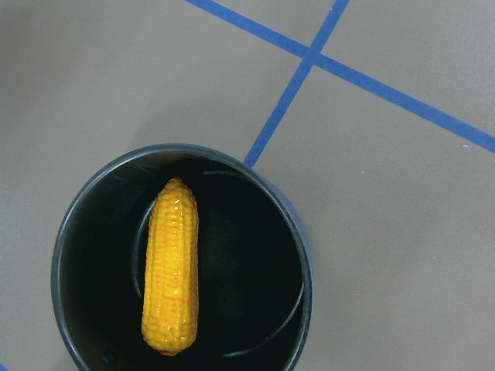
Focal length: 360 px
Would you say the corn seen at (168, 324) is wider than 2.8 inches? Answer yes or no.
no
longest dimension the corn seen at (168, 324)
About 5.4 inches.
